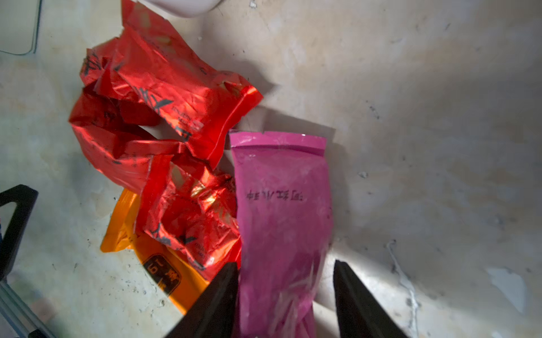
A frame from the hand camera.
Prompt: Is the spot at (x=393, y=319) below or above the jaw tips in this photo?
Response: below

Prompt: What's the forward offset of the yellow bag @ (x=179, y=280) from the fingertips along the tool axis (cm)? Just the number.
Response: 2.5

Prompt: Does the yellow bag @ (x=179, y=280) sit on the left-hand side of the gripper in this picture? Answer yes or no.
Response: yes

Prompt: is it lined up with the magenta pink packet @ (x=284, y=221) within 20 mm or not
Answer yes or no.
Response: no

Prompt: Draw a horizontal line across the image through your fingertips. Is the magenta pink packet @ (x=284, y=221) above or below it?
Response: above

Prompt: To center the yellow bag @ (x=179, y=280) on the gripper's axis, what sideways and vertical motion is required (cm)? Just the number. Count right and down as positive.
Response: (-7.2, 4.4)

